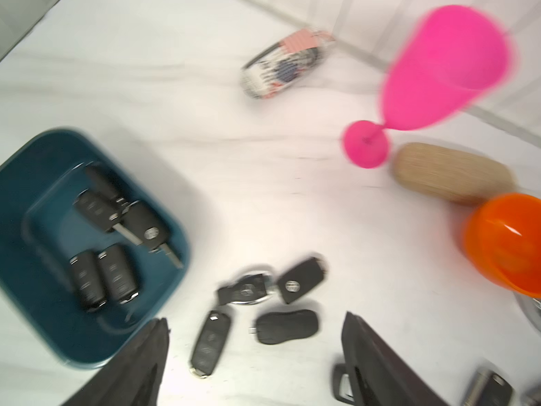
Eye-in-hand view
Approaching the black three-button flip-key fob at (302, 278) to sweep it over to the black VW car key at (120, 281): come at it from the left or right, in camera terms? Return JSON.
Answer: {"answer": "right"}
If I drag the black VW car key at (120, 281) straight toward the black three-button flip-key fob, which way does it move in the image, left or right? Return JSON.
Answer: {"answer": "right"}
